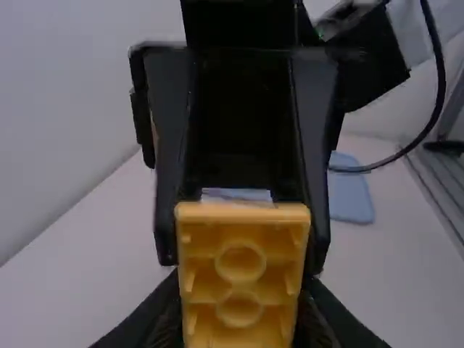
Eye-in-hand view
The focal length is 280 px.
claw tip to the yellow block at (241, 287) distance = 2.6 centimeters.
